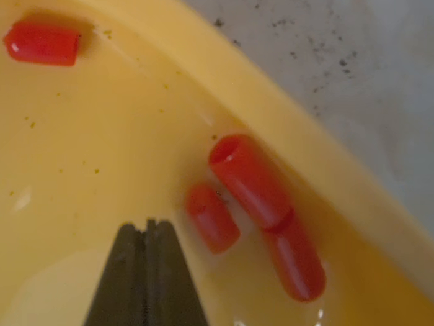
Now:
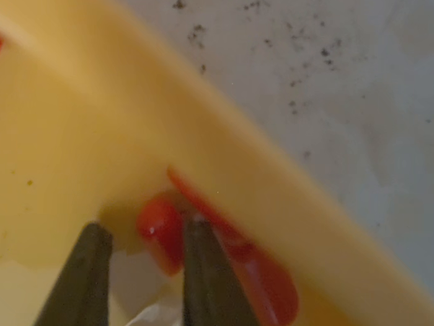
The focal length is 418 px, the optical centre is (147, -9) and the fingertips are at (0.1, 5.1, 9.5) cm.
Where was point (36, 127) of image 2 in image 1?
[101, 126]
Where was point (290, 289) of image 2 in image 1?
[317, 264]
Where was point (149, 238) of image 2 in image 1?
[199, 220]
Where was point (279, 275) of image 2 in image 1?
[309, 250]
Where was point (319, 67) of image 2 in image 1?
[338, 76]
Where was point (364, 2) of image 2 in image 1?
[376, 19]
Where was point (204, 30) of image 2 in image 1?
[240, 44]
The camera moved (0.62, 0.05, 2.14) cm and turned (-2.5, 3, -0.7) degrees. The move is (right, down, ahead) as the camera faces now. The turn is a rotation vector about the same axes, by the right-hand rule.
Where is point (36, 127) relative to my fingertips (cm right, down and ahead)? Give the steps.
In image 1: (101, 126)
Lens distortion: small
With the camera's turn undone = (101, 126) rotated by (2.5, -3, 0.7) degrees = (78, 106)
Shift in x = 78 − 36 = 42 px
Pixels from centre = 78 − 147 = -69 px
Depth = (focal length × move right − pixels from centre × move ahead) ÷ shift = (418 × 0.62 − (-69) × 2.14) ÷ 42 = (259.16 − (-147.66)) ÷ 42 = 406.82 ÷ 42 = 9.7 cm
Right of the camera ≈ -2.6 cm
Down from the camera ≈ 2.9 cm
Offset = (right, down, depth) − fingertips = (-2.6, 2.9, 9.7) − (0.1, 5.1, 9.5) = (-2.7, -2.2, 0.2) cm
Is that point where the fingertips would close? no
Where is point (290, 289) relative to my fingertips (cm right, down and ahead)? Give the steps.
In image 1: (317, 264)
Lens distortion: small
With the camera's turn undone = (317, 264) rotated by (2.5, -3, 0.7) degrees = (285, 236)
Shift in y = 236 − 289 = -53 px
Pixels from centre = 236 − (-9) = 245 px
Depth = (focal length × move down − pixels from centre × move ahead) ÷ shift = (418 × 0.05 − 245 × 2.14) ÷ (-53) = (20.9 − 524.3) ÷ (-53) = -503.4 ÷ (-53) = 9.5 cm
Right of the camera ≈ 3.3 cm
Down from the camera ≈ 6.3 cm
Offset = (right, down, depth) − fingertips = (3.3, 6.3, 9.5) − (0.1, 5.1, 9.5) = (3.2, 1.2, 0.0) cm
Is that point where the fingertips would close? maybe
